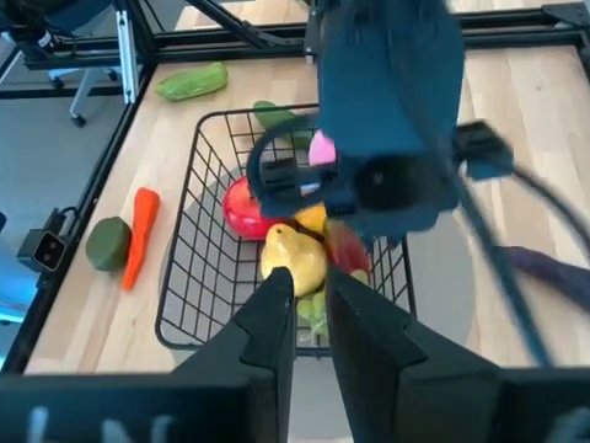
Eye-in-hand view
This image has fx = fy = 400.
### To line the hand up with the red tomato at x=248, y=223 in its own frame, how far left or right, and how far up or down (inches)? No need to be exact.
Shift 2 in left and 4 in down.

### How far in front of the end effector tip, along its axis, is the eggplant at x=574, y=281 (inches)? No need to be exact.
10 in forward.

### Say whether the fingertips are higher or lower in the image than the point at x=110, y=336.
The fingertips are higher in the image.

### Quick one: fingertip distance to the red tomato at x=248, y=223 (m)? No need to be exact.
Around 0.36 m, I'd say.

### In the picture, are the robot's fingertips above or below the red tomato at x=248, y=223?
In the picture, the robot's fingertips are below the red tomato at x=248, y=223.

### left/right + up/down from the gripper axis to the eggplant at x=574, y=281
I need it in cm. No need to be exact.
It's 30 cm right and 15 cm down.

